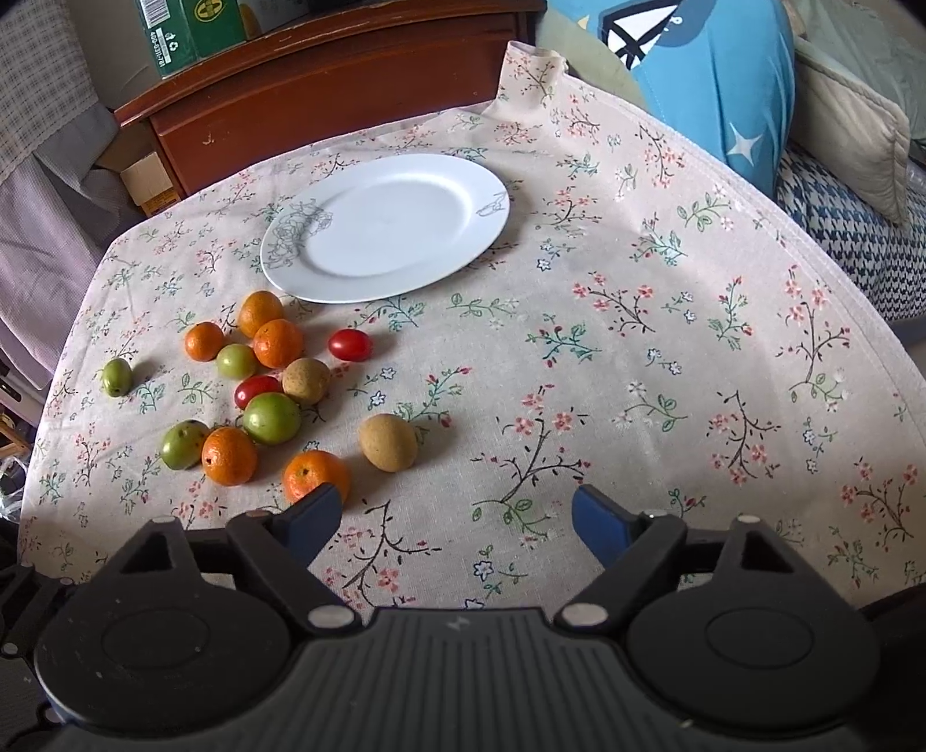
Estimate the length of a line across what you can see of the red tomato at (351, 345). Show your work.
Real size ≈ 2.8 cm
Opposite edges: (327, 345), (372, 345)
Apparent size = 372 − 327 = 45 px
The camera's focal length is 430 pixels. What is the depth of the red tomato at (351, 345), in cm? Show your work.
Depth = focal length × real size ÷ apparent size = 430 × 2.8 ÷ 45 = 26.8 cm
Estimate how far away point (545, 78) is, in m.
0.357
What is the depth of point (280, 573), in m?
0.066
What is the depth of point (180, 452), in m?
0.216
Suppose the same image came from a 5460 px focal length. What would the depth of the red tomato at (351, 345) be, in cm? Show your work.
Depth = focal length × real size ÷ apparent size = 5460 × 2.8 ÷ 45 = 339.7 cm
